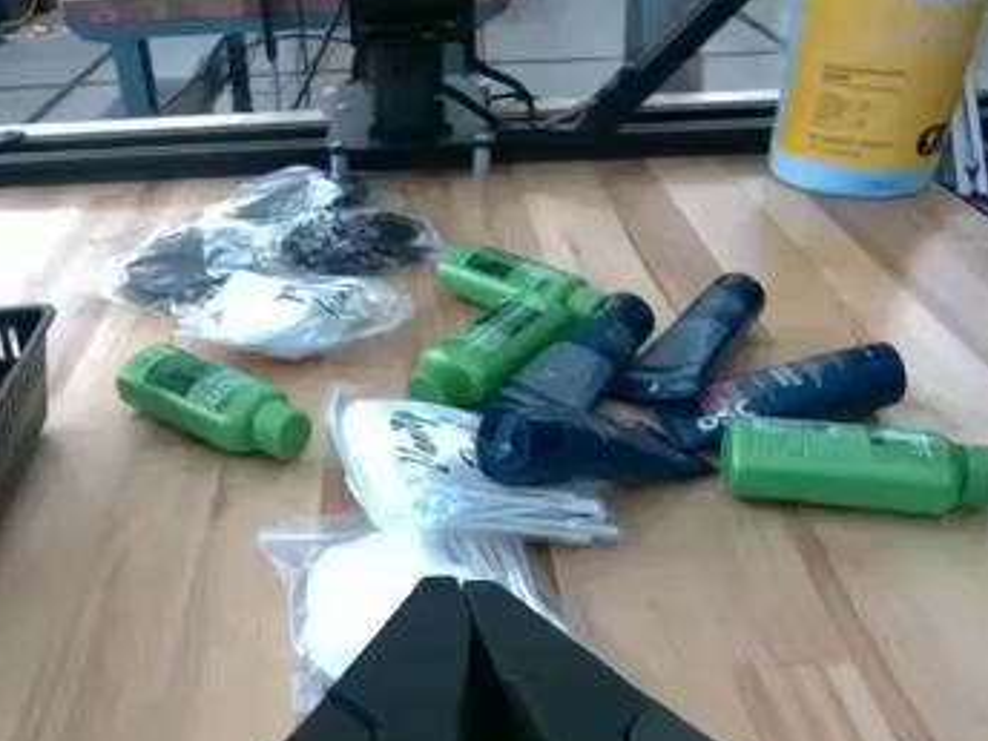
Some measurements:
> Which side should I shove the green tube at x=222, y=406 from, right or left, so it slides out of the frame across the closer side edge? Format: JSON
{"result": "right"}
> In a sideways sweep starting at the far left edge of the camera view, does the gripper line up with the green tube after or before its current spot? Format: JSON
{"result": "before"}
> Suppose the white packet at x=291, y=320 stays put and the gripper edges right from the camera's view. Does the gap between them shrink? Format: JSON
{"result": "no"}
> A gripper heading camera-left to come level with the white packet at x=291, y=320 halts here. Which error is this, overshot or stopped short? Format: JSON
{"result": "stopped short"}
